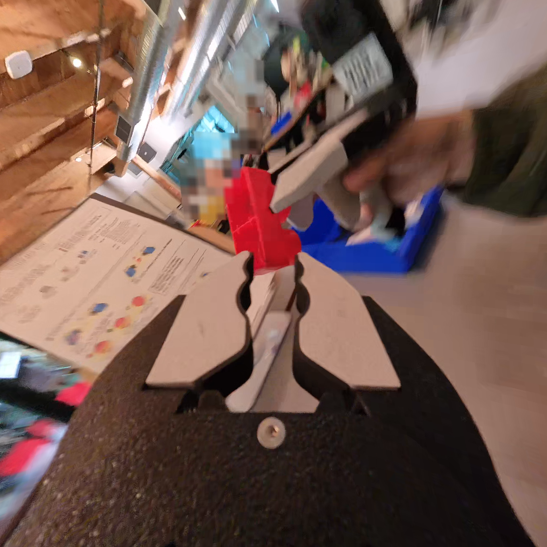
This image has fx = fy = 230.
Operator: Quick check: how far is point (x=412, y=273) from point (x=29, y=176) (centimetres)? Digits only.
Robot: 602.7
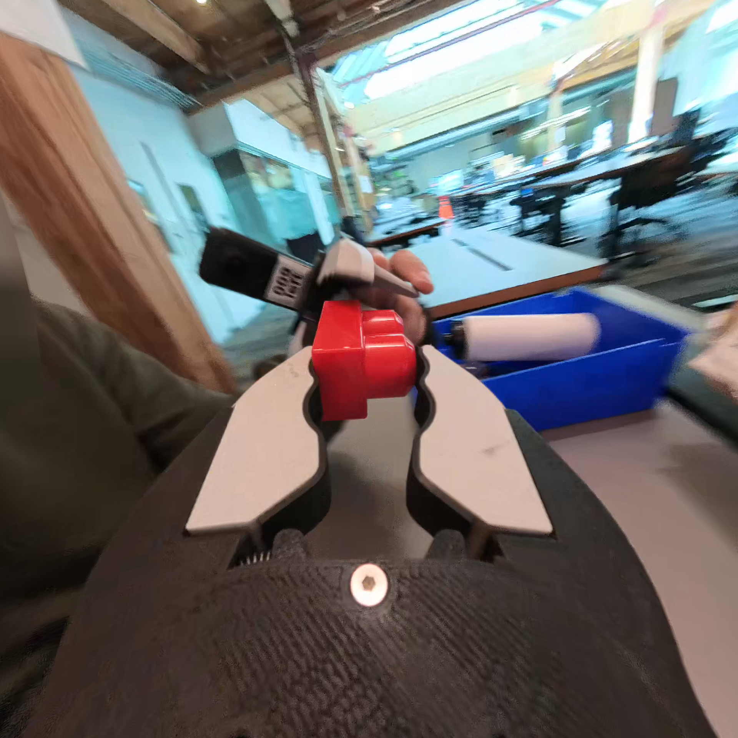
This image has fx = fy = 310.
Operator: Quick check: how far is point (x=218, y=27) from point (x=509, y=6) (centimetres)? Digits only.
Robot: 389.7
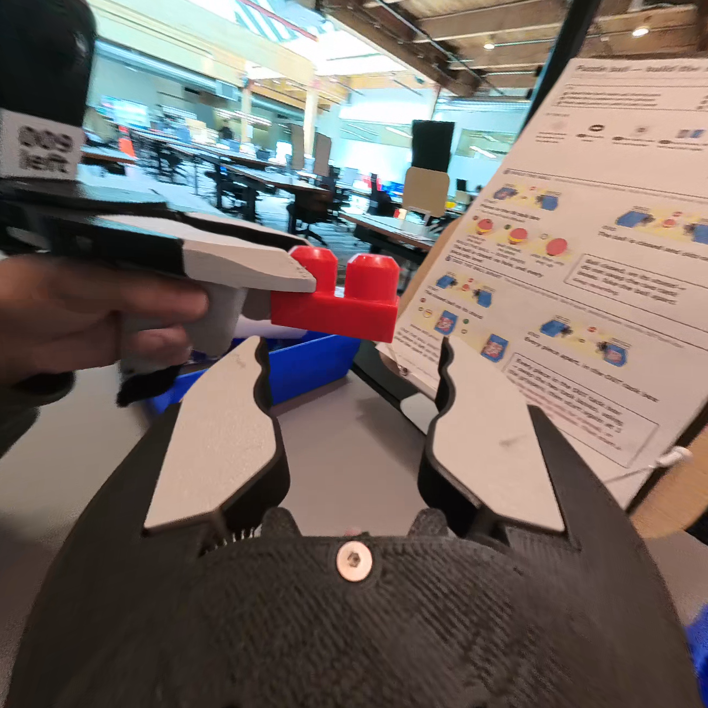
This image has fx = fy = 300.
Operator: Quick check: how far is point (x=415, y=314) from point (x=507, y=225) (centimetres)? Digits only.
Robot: 14.8
